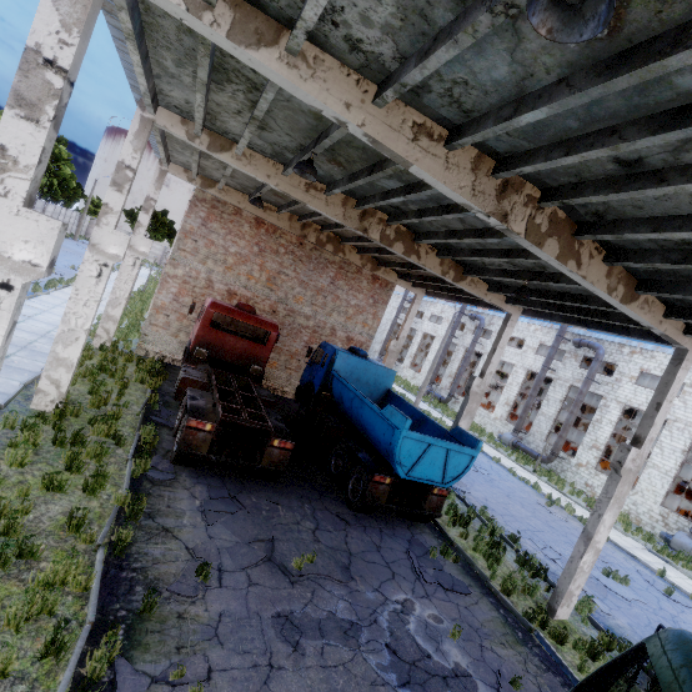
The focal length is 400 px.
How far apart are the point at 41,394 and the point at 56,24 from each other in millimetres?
8732

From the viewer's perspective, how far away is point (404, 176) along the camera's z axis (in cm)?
874

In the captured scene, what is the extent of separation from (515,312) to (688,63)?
12459 millimetres

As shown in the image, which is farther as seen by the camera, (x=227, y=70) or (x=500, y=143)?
(x=227, y=70)

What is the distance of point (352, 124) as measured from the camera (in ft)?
18.3

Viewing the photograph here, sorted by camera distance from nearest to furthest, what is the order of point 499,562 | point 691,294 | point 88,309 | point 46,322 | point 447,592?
point 691,294 < point 447,592 < point 88,309 < point 499,562 < point 46,322

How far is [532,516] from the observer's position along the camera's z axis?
693 inches

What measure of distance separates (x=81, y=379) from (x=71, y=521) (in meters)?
7.69

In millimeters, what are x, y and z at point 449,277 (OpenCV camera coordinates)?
(3568, -2323, 13611)

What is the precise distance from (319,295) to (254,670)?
16212 millimetres

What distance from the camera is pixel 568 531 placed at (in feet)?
57.6

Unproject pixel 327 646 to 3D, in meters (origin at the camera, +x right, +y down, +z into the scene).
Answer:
(-0.28, 4.97, 6.54)

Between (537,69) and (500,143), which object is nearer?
(537,69)

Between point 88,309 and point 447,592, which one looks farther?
point 88,309

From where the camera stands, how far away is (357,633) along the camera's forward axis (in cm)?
704

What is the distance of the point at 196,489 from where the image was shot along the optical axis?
9.54m

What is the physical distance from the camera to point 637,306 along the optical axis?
8.45 meters

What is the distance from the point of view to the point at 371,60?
511cm

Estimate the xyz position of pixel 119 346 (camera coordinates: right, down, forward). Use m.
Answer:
(-9.90, 0.05, 17.96)

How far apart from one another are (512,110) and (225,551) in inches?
341

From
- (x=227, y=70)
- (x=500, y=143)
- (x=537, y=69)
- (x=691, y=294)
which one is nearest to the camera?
(x=537, y=69)

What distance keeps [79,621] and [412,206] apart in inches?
417

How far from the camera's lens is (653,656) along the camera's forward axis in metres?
3.46
